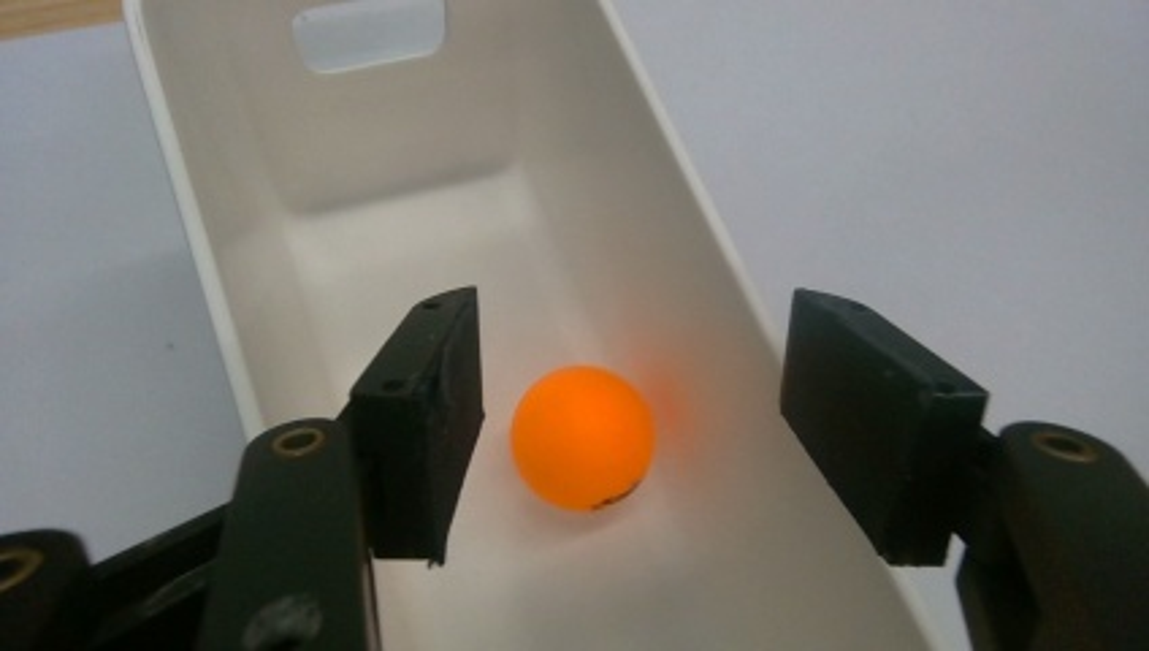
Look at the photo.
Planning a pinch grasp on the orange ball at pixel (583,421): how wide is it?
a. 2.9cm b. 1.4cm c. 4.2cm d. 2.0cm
c.
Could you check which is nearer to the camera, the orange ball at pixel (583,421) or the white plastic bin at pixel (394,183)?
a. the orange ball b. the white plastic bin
a.
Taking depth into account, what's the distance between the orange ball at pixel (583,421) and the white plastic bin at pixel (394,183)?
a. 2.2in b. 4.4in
b.
